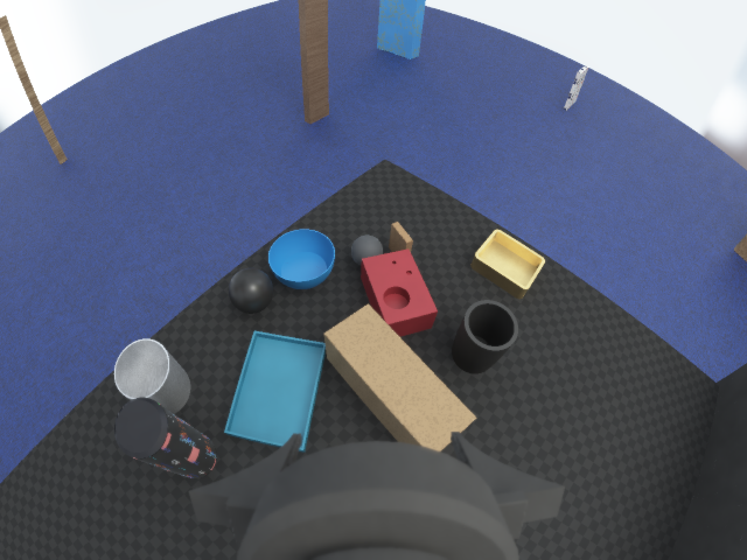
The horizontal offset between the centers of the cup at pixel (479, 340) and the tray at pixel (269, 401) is 0.238 m.
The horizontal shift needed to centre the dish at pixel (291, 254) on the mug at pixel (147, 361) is 0.241 m.
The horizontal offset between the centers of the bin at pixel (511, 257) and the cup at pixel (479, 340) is 0.151 m.
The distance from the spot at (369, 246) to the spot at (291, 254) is 0.115 m.
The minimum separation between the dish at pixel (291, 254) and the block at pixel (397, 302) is 0.035 m.
